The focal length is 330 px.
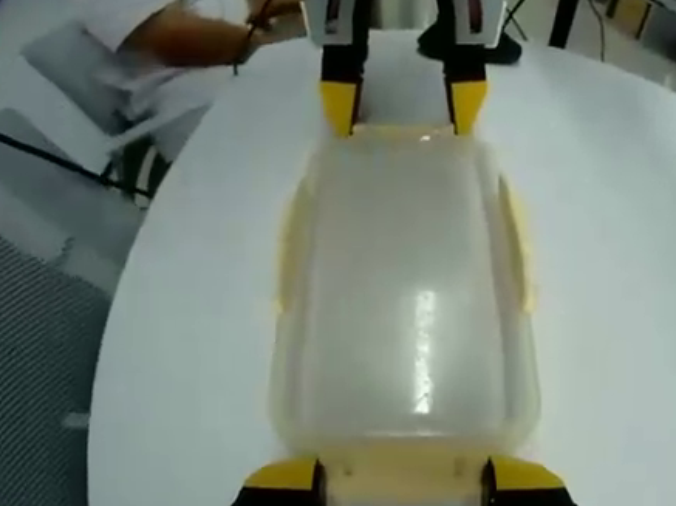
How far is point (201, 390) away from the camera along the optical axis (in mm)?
140

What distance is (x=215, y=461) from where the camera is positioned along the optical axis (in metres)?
0.121

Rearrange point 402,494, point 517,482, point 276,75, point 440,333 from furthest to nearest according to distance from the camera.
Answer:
point 276,75
point 440,333
point 402,494
point 517,482

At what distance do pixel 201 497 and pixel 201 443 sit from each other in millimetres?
27

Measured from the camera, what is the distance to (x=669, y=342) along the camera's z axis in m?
0.101

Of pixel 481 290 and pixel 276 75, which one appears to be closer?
pixel 481 290

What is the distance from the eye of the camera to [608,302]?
0.401 ft

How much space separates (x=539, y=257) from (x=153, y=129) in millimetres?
593

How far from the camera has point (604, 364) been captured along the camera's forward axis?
0.108 m

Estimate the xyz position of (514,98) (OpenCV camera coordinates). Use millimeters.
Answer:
(134, -133, 218)

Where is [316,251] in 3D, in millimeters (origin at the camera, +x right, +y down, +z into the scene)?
(-10, -1, 150)

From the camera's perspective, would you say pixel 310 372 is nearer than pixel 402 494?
No

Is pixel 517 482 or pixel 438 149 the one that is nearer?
pixel 517 482

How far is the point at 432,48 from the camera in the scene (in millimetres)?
258

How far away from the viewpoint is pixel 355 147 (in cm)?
19.6

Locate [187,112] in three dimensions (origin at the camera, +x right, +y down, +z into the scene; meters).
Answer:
(-0.266, -0.247, 0.488)

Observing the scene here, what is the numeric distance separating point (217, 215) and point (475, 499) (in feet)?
0.660

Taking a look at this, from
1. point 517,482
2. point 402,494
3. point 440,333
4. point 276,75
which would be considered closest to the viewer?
point 517,482

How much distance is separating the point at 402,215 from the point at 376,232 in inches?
0.61

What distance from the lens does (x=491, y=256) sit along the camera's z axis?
13.4 centimetres

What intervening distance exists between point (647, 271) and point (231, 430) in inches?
9.37

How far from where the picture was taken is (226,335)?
153 millimetres

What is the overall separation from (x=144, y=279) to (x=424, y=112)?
8.61 inches
